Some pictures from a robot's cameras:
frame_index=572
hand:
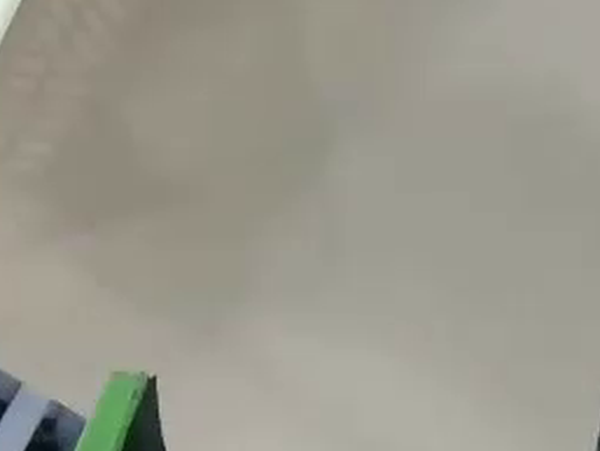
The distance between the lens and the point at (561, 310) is 38 cm.
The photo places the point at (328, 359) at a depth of 41 cm.
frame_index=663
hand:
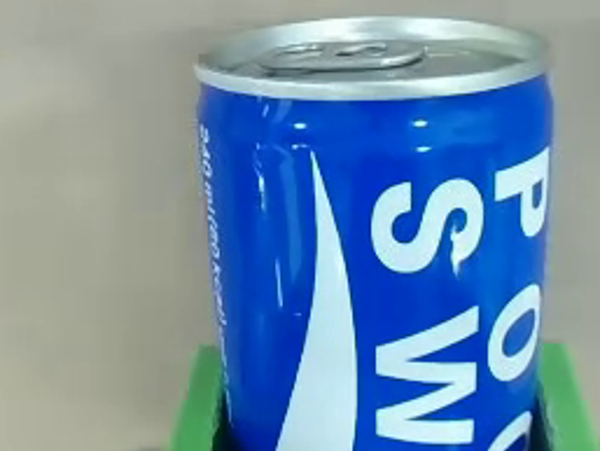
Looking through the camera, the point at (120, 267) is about 20 cm away.
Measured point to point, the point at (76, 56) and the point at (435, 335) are 11 cm apart.
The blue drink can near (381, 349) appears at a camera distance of 11 cm.
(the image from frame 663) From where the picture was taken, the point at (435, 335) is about 11 cm away.
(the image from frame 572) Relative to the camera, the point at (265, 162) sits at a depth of 36 cm.
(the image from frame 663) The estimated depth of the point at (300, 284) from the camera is 11 cm.
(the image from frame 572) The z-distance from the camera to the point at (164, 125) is 36 cm.
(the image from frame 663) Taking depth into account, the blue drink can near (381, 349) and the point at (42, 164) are 11 cm apart.
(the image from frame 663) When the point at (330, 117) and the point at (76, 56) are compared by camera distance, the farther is the point at (76, 56).
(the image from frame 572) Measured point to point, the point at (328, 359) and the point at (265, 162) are 11 cm apart.
